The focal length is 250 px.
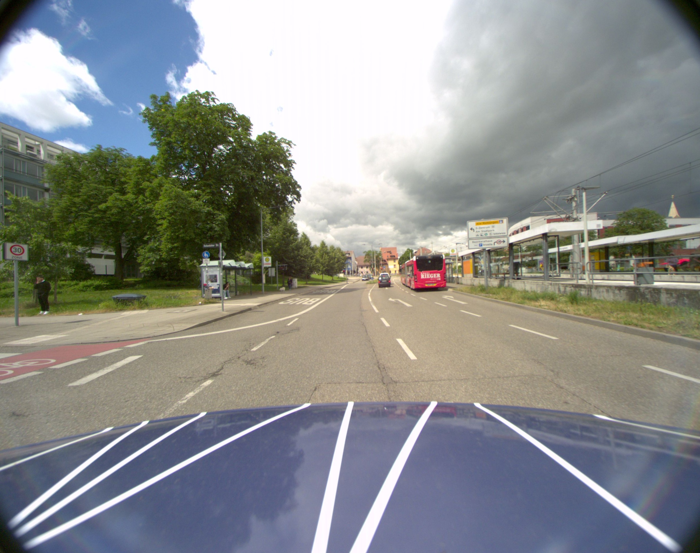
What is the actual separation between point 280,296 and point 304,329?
12.4 meters

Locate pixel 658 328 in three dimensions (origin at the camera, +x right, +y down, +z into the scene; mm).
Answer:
(7194, 1158, 5757)

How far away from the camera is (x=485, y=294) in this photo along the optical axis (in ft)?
51.2

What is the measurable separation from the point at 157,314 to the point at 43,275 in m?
7.23

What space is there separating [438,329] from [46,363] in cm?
967

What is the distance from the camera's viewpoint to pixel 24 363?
17.9 ft

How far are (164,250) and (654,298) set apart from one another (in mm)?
27710

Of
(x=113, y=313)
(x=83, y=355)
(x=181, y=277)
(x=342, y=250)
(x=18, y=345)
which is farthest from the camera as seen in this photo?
(x=342, y=250)

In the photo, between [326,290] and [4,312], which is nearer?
[4,312]

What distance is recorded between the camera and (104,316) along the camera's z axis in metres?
11.3

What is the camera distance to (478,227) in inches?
644

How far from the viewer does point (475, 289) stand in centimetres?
1907

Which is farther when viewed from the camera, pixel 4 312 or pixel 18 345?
pixel 4 312

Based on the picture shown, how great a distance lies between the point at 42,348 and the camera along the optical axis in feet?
21.9

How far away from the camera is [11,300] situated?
16.4 meters

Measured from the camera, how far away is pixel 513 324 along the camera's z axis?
25.3 feet

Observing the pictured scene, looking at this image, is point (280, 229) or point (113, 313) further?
point (280, 229)

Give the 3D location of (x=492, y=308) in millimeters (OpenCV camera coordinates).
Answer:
(6387, 1332, 11152)

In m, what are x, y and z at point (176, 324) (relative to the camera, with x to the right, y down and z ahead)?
(-6.61, 1.70, 9.28)

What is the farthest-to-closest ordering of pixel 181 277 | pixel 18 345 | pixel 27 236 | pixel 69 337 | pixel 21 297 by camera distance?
pixel 181 277 > pixel 21 297 > pixel 27 236 > pixel 69 337 > pixel 18 345

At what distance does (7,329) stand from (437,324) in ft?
50.3

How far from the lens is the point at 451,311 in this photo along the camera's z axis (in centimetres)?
1103

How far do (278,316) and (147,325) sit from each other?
15.9 feet
